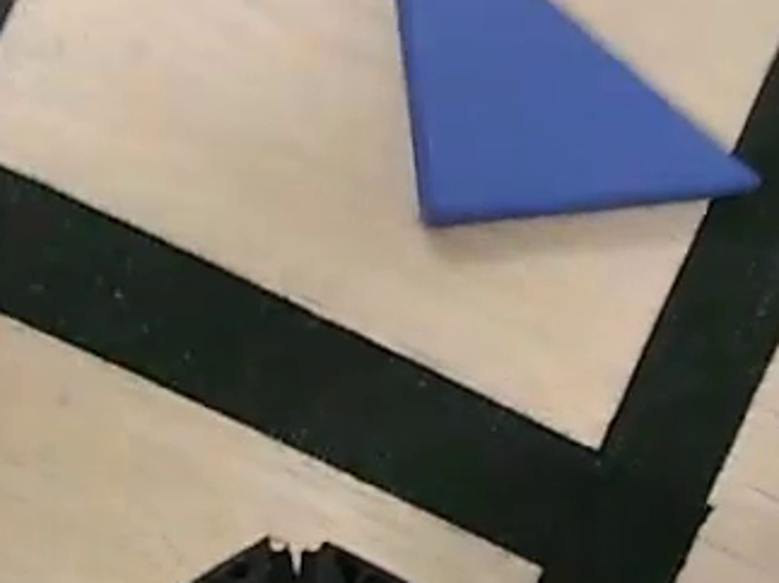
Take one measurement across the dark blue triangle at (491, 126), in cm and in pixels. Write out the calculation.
Physical size ≈ 3.4 cm
Endpoints: (420, 211), (580, 22)
Size in pixels = √((580 - 420)² + (211 - 22)²) = 248 px
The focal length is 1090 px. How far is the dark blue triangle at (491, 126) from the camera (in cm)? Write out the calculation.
Distance = focal length × physical size / size in pixels = 1090 × 3.4 / 248 = 14.9 cm
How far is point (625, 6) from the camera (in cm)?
15.8
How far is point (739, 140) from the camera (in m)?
0.16
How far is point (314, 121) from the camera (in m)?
0.15
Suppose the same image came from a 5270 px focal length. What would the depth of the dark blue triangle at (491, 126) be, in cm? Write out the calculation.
Distance = focal length × physical size / size in pixels = 5270 × 3.4 / 248 = 72.2 cm
